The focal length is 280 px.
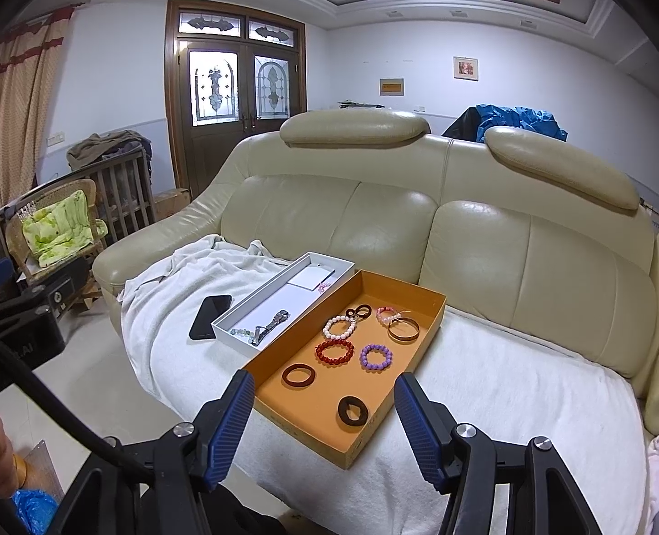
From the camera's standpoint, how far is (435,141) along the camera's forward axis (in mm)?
743

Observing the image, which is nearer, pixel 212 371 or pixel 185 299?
pixel 212 371

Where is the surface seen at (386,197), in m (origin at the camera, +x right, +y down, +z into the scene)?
(0.153, -0.193, 0.736)

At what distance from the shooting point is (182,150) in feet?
7.990

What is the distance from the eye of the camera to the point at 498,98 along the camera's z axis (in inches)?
106.02

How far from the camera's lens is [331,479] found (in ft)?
0.925

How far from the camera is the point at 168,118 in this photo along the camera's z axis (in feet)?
7.136

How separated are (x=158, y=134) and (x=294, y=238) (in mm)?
2417

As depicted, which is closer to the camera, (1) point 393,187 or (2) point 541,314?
(2) point 541,314

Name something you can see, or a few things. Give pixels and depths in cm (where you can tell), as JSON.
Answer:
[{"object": "watch", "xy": [272, 324], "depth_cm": 52.5}, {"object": "white box", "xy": [245, 336]}, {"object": "white towel", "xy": [476, 368], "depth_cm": 41.8}, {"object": "orange tray", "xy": [426, 331]}, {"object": "black phone", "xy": [209, 316]}, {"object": "bracelets", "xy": [334, 350]}]

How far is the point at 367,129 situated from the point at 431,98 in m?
3.437

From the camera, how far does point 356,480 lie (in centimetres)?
27.7

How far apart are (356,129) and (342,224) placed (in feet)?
1.099

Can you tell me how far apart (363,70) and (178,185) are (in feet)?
10.701

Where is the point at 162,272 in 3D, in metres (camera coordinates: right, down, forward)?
(-0.478, 0.003, 0.701)

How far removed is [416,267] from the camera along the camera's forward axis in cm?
66.6

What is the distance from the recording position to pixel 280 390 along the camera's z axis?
39.6 centimetres

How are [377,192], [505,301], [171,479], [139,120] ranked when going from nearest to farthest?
[171,479] < [505,301] < [377,192] < [139,120]
